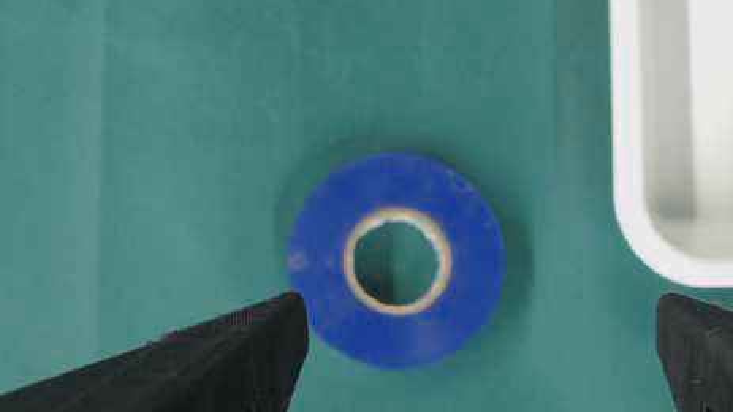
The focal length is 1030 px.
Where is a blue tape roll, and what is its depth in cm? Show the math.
Pixel: (396, 186)
Opposite edges: (353, 165), (444, 355)
Span in pixels = √((444 − 353)² + (355 − 165)²) = 211 px
Real span ≈ 7.3 cm
Depth = focal length × real span / span in pixels = 1030 × 7.3 / 211 = 35.6 cm
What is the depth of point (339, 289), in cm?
35.2
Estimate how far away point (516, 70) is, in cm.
37.8
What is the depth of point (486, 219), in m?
0.360
